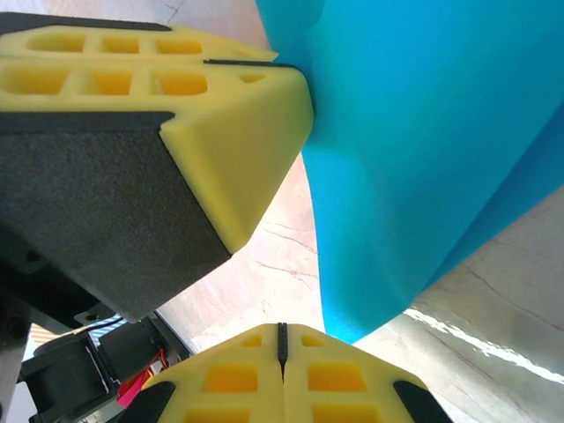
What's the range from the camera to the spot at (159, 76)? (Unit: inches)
Roughly 2.6 inches.

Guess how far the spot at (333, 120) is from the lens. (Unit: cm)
Close to 8.1 centimeters.

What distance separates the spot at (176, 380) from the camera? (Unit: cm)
Looks like 6.4 centimeters.

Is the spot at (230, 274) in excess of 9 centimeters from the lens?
Yes

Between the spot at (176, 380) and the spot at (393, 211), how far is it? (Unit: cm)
roughly 5.7 centimeters

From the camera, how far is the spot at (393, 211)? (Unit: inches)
The spot at (393, 211) sits about 3.1 inches away.

